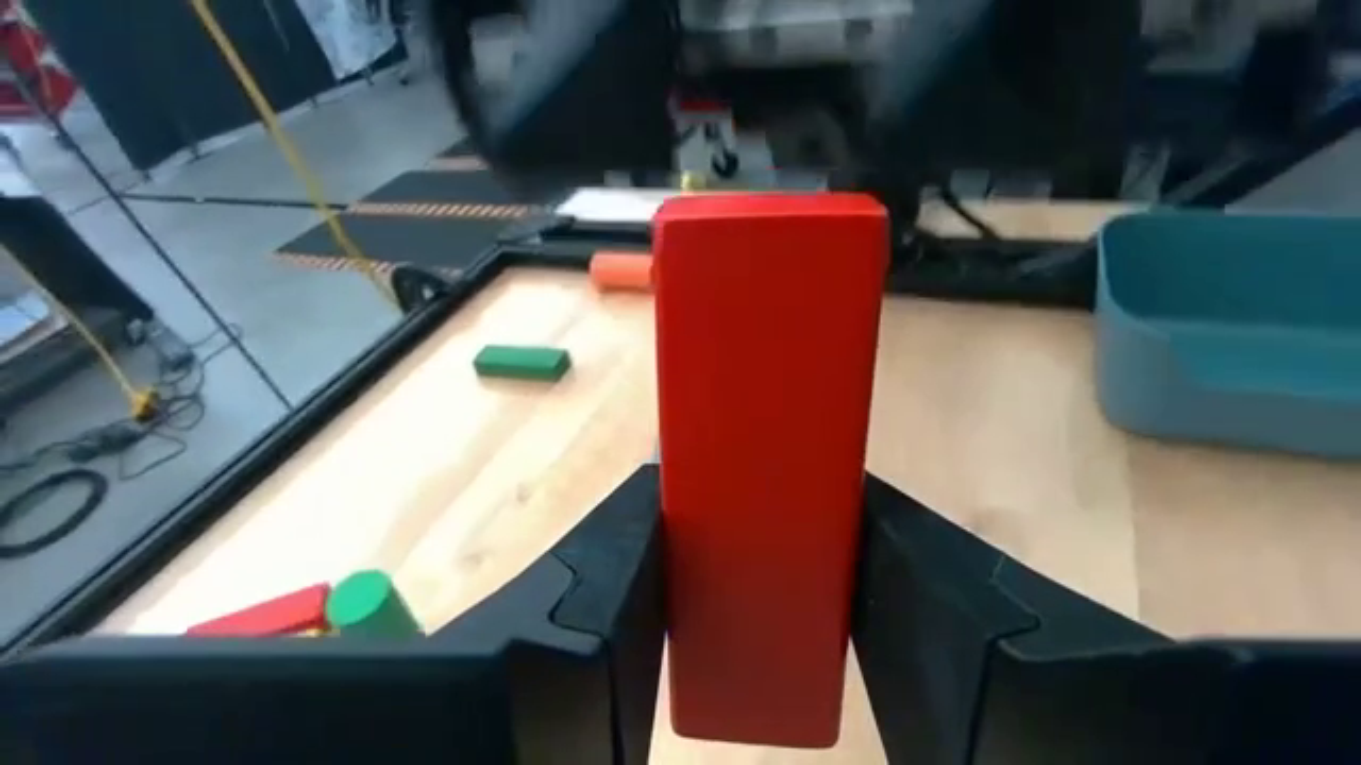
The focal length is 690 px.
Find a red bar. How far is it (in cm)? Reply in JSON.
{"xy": [768, 258], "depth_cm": 7.5}
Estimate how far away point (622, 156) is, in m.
0.132
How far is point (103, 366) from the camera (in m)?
2.572
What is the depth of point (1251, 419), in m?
0.355
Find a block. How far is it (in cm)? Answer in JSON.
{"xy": [522, 362], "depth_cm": 53.2}
